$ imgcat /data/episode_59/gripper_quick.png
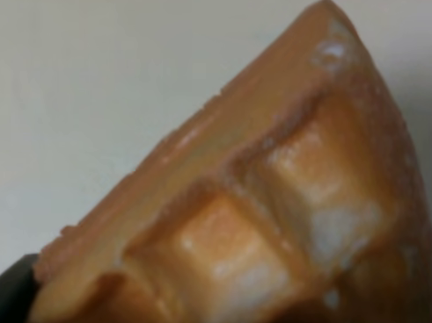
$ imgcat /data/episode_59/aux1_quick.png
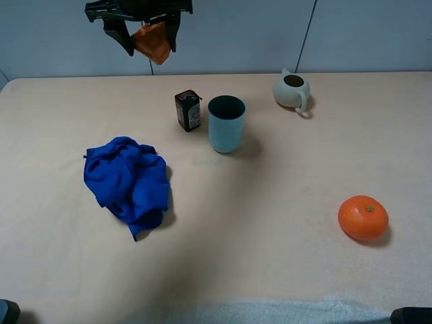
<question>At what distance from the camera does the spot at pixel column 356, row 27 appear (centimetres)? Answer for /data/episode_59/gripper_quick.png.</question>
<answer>about 29.4 cm</answer>
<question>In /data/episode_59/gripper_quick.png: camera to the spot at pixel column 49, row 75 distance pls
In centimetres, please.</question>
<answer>about 28.1 cm</answer>
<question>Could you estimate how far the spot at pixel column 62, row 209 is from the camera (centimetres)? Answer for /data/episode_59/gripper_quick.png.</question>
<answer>about 29.4 cm</answer>
